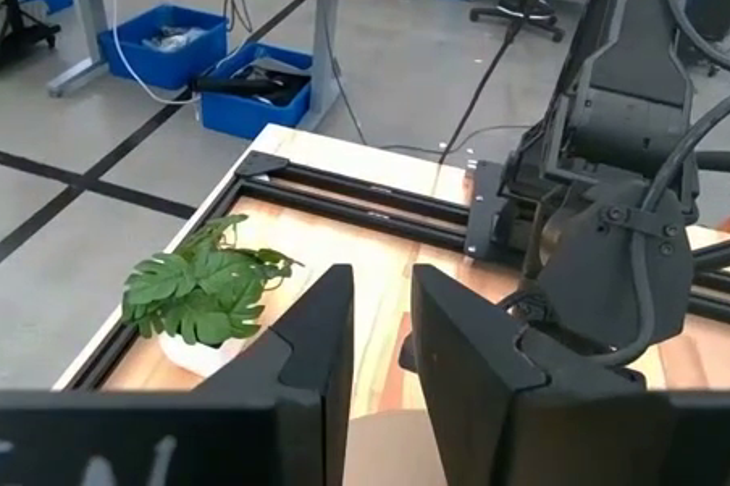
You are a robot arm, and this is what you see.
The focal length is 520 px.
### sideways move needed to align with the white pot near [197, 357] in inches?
left by 5.4in

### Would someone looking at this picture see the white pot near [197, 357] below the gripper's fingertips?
yes

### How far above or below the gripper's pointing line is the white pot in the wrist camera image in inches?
down by 9.4in

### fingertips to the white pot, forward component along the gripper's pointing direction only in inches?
around 11.6in

